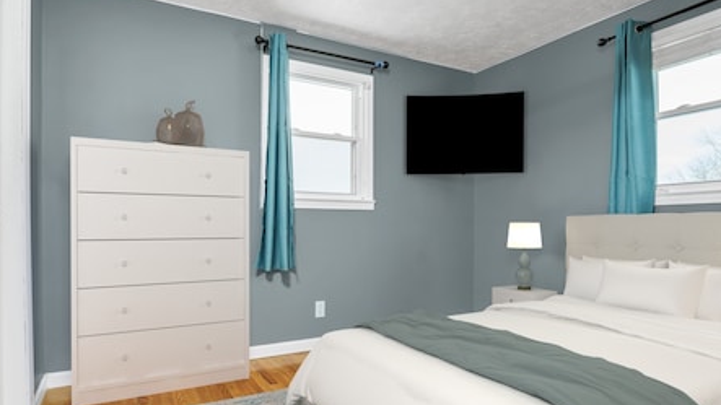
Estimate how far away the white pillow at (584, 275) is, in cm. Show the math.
Edge pixels: (587, 256), (580, 298)
Actual span ≈ 27.7 cm
Span in the image = √((587 - 580)² + (298 - 256)²) = 43 px
Focal length ≈ 430 px
Depth = focal length · actual span / span in the image = 430 · 27.7 / 43 = 277.0 cm
